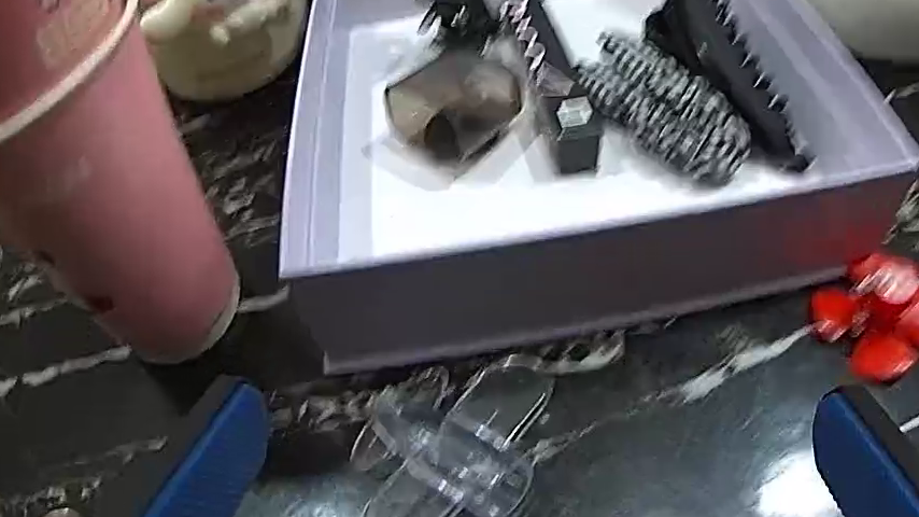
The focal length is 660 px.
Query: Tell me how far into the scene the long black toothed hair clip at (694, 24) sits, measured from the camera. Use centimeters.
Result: 28.6 cm.
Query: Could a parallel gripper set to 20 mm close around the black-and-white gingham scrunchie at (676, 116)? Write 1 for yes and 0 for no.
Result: 0
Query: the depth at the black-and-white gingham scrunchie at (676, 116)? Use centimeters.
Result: 27.5 cm.
